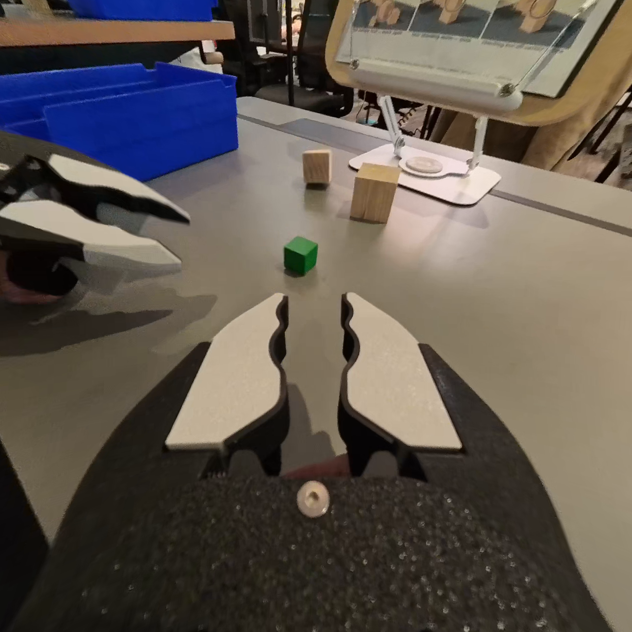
Which is at less depth: the biggest wooden cube at pixel (374, 192) or the grey table at pixel (479, 290)?
grey table

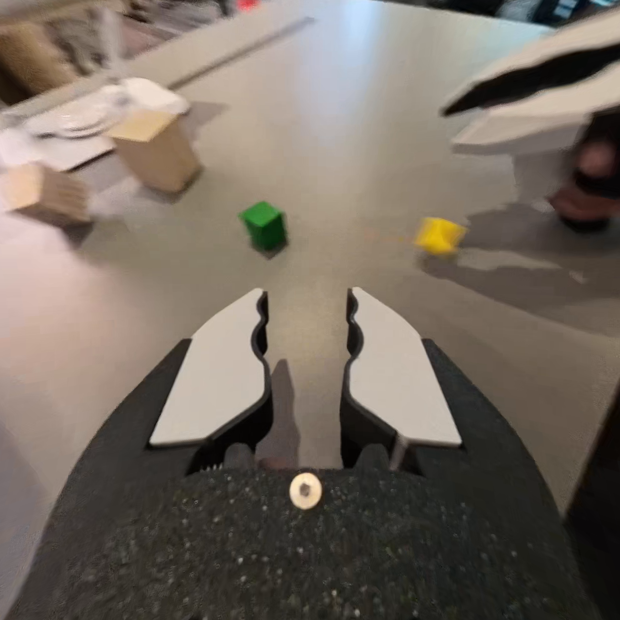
Which is at less depth: the spot at pixel (511, 113) or the yellow cube at pixel (438, 234)?
spot at pixel (511, 113)

